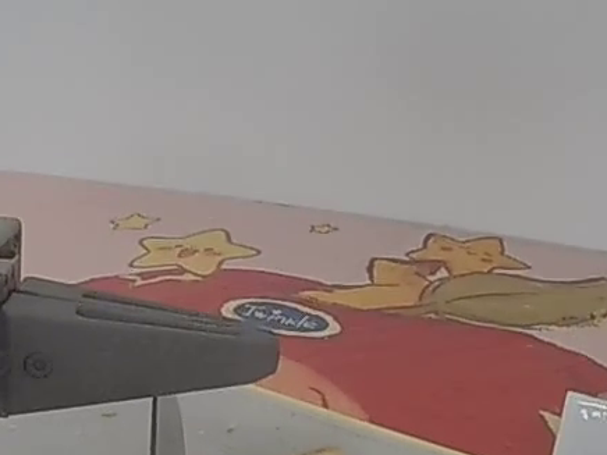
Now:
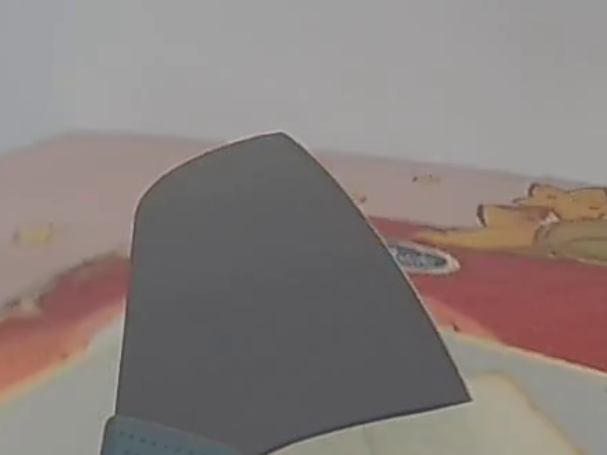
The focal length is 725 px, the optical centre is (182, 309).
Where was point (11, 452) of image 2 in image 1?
out of view
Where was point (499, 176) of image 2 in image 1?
[394, 225]
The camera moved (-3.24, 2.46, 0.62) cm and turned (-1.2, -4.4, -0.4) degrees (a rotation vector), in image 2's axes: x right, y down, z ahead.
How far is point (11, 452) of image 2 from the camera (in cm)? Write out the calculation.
In image 1: out of view, so can't triangulate
Depth: about 23.9 cm
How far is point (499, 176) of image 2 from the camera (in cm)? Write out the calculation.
In image 1: (394, 225)
Lens distortion: too large to triangulate
Depth: about 46.4 cm
